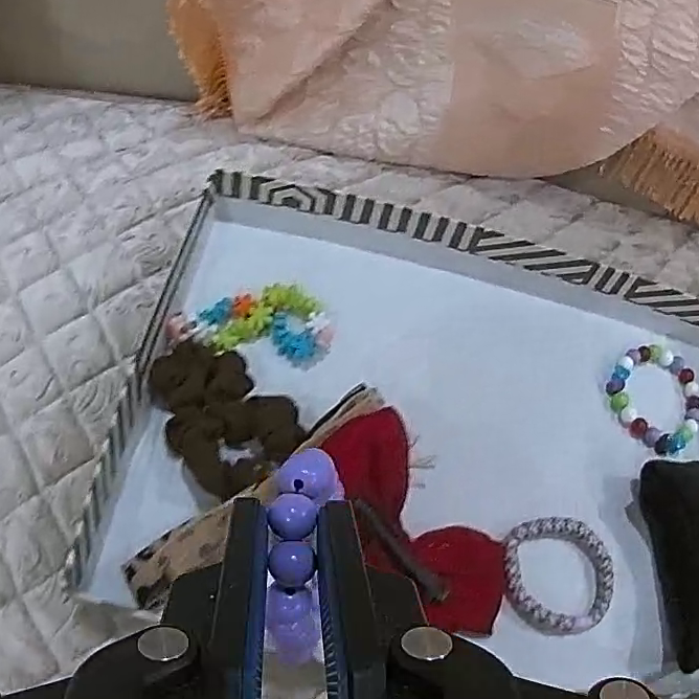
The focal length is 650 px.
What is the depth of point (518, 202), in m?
0.404
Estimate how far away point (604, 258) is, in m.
0.385
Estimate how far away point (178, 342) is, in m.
0.294
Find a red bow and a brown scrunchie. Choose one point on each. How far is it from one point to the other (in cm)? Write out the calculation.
Red bow: pixel (374, 446), depth ≈ 25.2 cm
Brown scrunchie: pixel (199, 385), depth ≈ 27.6 cm
Gap in the image plane ≈ 7.6 cm
Depth gap = 27.6 - 25.2 = 2.4 cm
Total distance = √(gap in the image plane² + depth gap²) = √(7.6² + 2.4²) = 8.0 cm
